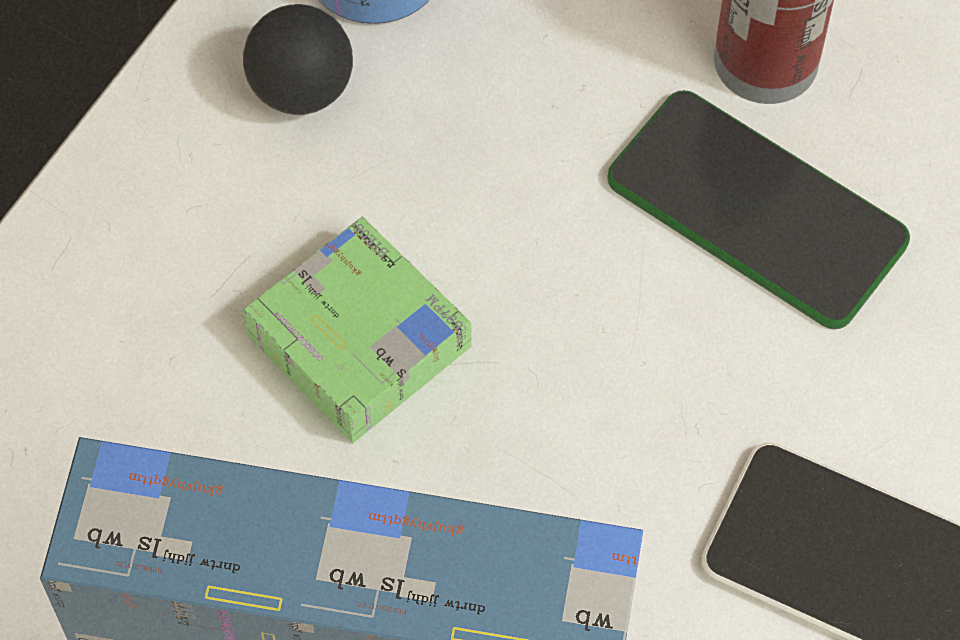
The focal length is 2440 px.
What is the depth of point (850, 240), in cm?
123.0
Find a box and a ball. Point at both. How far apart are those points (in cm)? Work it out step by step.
Box: at (357, 328), depth ~ 118.5 cm
Ball: at (297, 59), depth ~ 122.7 cm
Difference in the image plane ~ 13.9 cm
Depth difference = 122.7 - 118.5 = 4.2 cm
Straight-line distance = sqrt(difference in the image plane**2 + depth difference**2) = sqrt(13.9**2 + 4.2**2) = 14.5 cm
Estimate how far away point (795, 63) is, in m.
1.245
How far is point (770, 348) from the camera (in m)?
1.212
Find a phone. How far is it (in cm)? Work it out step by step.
Location: (759, 209)
Edges: (639, 131), (878, 284)
Size in the image = sqrt((878 - 639)**2 + (284 - 131)**2) = 284 px
Real size ~ 14.7 cm
Depth = focal length * real size / size in the image = 2440 * 14.7 / 284 = 126.3 cm
